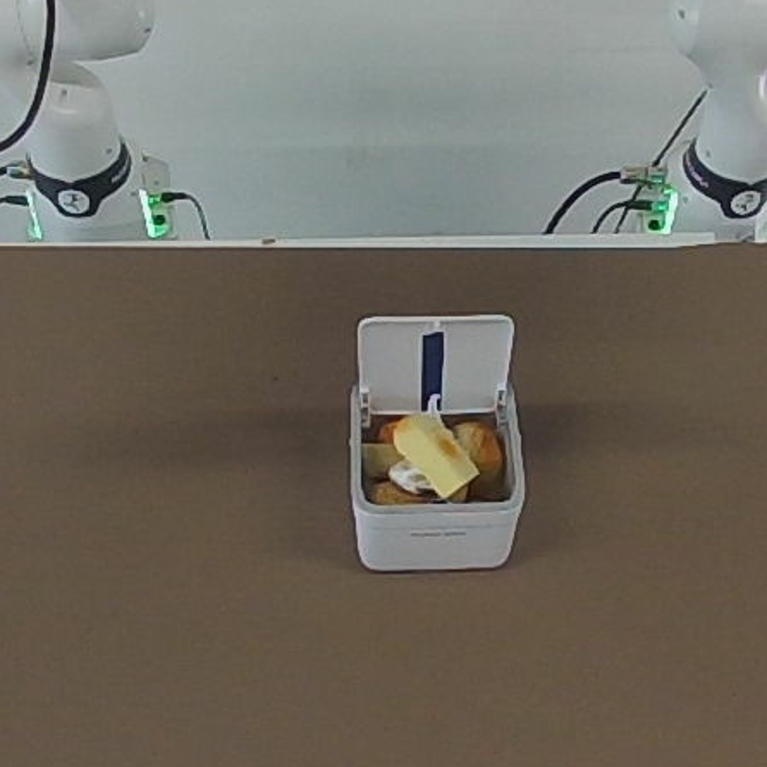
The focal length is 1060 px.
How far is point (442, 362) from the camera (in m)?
0.937
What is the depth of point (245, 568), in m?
0.992
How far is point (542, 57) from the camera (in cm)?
177.0
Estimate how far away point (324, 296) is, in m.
1.202
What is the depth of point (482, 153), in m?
1.937
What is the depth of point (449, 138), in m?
1.902
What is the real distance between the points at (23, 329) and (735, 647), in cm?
80.9
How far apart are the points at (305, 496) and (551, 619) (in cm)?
26.8
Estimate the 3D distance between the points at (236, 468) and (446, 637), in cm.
27.7
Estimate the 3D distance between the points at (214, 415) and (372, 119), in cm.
94.4
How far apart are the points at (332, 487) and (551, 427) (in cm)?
23.9
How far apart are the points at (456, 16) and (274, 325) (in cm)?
80.1
